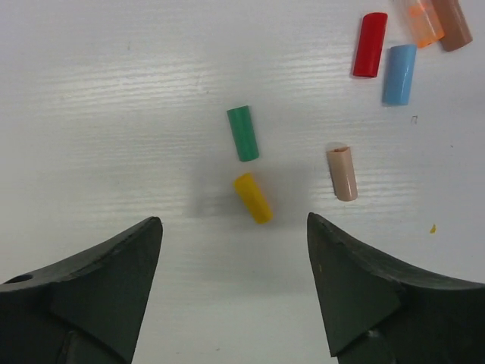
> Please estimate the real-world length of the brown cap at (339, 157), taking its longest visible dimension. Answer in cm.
3cm.
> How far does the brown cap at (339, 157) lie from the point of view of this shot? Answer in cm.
Approximately 17cm.
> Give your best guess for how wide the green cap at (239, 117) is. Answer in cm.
1cm wide.
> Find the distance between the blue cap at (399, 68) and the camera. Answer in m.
Its depth is about 0.16m.
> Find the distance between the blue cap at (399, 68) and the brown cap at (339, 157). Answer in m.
Estimated: 0.06m.
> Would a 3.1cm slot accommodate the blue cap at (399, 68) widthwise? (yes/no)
Yes.
